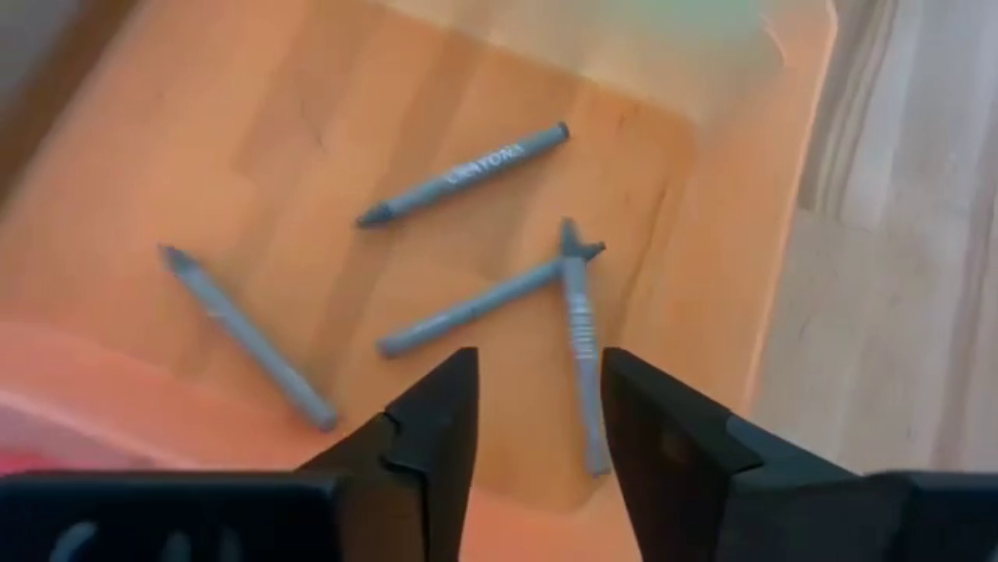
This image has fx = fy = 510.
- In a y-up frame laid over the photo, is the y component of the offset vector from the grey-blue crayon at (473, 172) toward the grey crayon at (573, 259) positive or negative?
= negative
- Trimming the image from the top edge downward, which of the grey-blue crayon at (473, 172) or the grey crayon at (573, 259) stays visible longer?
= the grey crayon
